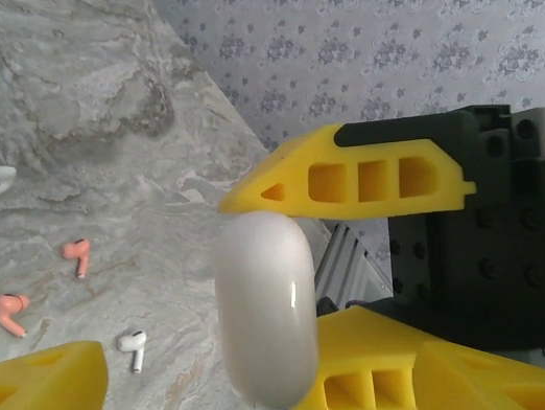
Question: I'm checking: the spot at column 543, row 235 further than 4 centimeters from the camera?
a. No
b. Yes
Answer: b

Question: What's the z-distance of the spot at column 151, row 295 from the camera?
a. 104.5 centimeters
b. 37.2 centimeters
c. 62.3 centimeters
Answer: b

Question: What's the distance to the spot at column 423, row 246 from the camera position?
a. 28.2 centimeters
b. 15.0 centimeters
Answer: b

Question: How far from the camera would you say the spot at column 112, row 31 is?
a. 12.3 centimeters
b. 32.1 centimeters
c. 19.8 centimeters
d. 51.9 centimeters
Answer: d

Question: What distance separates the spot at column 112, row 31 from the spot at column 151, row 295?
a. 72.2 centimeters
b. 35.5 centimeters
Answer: b

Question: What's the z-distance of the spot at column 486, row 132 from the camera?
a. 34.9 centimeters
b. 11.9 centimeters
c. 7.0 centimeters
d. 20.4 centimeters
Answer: b

